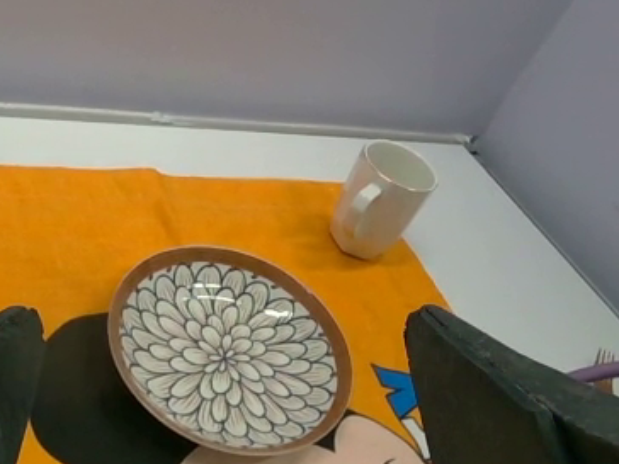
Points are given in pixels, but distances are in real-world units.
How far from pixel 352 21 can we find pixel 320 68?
0.072 meters

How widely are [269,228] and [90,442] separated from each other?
316 millimetres

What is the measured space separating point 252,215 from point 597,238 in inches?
20.41

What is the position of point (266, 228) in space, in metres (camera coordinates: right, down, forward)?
(-0.047, -0.004, 0.701)

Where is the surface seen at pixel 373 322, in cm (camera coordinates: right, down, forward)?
(6.2, 8.9, 66.3)

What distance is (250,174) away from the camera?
2.525ft

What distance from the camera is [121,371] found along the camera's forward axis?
0.466m

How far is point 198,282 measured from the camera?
0.585 metres

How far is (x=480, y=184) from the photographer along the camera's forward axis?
98.5cm

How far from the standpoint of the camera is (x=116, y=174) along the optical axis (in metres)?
0.665

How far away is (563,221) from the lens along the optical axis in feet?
3.262

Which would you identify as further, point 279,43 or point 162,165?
point 279,43

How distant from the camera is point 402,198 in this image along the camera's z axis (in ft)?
2.199

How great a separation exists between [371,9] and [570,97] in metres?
0.339

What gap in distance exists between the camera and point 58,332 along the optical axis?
50.0 cm

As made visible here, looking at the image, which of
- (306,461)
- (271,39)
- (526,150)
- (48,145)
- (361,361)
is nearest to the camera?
(306,461)

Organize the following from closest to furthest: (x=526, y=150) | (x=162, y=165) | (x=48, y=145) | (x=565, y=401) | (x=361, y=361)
(x=565, y=401), (x=361, y=361), (x=48, y=145), (x=162, y=165), (x=526, y=150)

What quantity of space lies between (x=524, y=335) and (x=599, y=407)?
69.6 cm

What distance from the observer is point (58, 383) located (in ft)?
1.536

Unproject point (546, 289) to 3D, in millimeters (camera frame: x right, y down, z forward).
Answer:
(289, 71, 843)

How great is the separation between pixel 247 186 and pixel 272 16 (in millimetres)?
205

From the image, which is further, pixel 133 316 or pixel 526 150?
pixel 526 150
